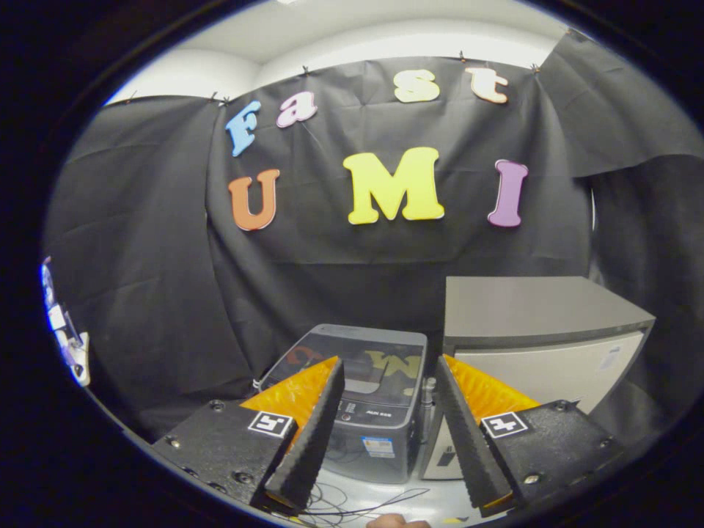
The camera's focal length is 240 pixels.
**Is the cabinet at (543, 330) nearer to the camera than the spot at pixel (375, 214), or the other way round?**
The cabinet at (543, 330) is in front.

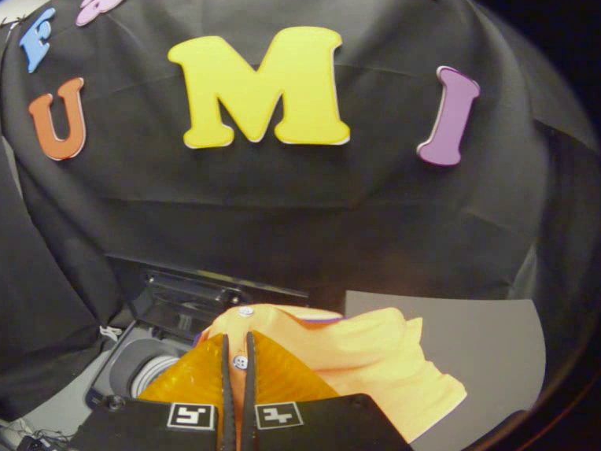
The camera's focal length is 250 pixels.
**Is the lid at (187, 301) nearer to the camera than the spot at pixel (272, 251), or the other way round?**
The lid at (187, 301) is in front.

